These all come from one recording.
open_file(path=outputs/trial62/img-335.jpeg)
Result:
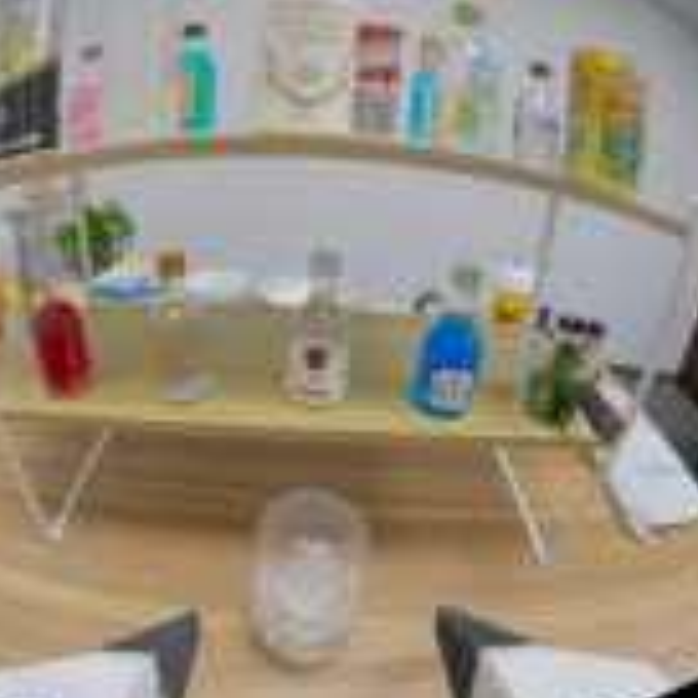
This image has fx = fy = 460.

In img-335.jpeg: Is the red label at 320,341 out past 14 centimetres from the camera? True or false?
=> True
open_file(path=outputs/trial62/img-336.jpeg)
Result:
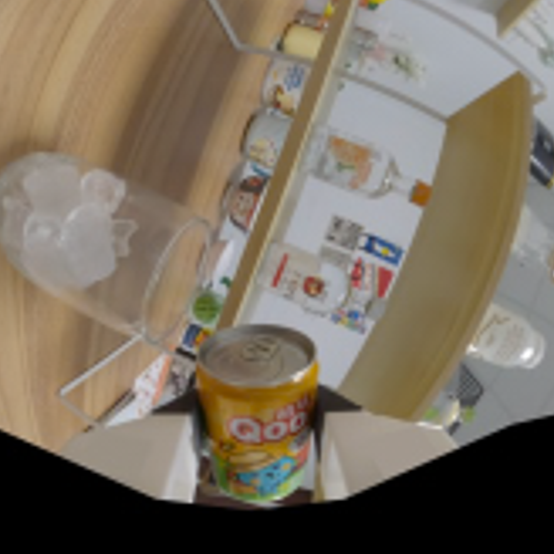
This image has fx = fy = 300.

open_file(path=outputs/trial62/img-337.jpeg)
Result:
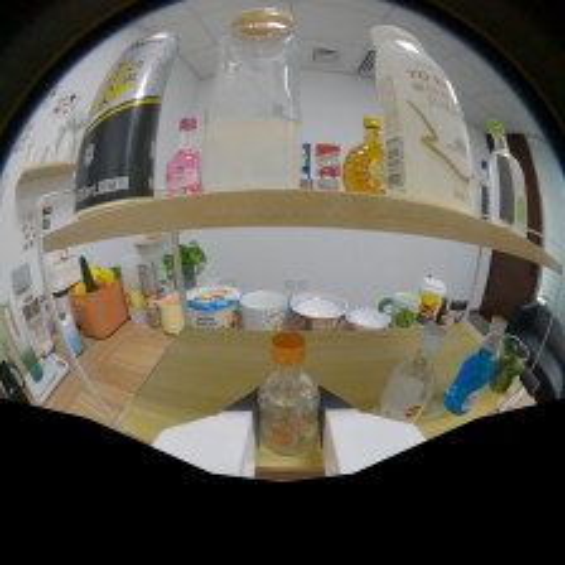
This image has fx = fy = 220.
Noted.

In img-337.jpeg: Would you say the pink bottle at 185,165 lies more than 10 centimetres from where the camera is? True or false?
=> True
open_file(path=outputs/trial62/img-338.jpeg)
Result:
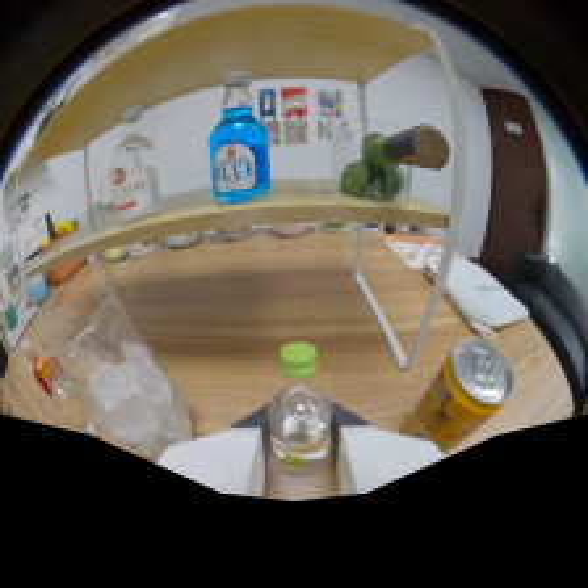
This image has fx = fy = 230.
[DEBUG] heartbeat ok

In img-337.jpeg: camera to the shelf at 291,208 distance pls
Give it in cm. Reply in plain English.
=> Measured from the camera, the shelf at 291,208 is 5.9 centimetres away.
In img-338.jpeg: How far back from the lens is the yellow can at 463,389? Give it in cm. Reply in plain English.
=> The distance from the camera to the yellow can at 463,389 is 8.7 centimetres.
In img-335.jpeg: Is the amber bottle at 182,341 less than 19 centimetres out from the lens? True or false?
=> False
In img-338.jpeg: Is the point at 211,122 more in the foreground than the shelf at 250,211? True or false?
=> False
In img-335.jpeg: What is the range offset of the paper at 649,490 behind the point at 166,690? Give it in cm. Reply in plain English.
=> The difference in camera distance, the paper at 649,490 minus the point at 166,690, is 36.1 centimetres.
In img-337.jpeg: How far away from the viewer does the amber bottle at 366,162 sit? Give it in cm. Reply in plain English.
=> The distance between the lens and the amber bottle at 366,162 is 16.7 centimetres.
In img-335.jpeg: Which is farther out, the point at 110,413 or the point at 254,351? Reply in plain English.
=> Of the point at 110,413 and the point at 254,351, the more remote from the camera is the point at 254,351.
